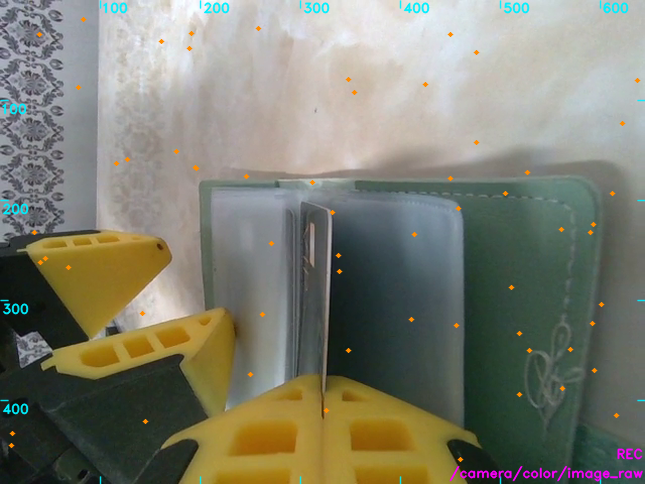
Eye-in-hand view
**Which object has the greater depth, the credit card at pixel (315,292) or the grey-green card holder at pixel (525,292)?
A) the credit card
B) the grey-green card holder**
A) the credit card

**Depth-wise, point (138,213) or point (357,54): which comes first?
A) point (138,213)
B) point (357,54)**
B) point (357,54)

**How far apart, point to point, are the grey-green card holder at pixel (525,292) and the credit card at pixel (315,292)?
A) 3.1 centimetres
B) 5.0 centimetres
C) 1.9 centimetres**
B) 5.0 centimetres

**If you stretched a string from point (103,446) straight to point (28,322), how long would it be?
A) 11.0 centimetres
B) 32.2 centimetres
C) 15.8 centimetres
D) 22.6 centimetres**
A) 11.0 centimetres

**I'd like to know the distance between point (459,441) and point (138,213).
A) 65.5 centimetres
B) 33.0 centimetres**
B) 33.0 centimetres

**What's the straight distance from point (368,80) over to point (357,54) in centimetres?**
1.0 centimetres

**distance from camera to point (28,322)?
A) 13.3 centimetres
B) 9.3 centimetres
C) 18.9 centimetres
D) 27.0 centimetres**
C) 18.9 centimetres

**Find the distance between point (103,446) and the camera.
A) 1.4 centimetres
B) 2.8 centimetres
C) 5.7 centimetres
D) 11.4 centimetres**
D) 11.4 centimetres

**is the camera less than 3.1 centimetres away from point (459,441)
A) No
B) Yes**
A) No

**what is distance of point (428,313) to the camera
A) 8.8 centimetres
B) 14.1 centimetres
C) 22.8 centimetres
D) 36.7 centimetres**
A) 8.8 centimetres

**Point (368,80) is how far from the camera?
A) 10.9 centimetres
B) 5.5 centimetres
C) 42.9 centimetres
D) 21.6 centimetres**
A) 10.9 centimetres

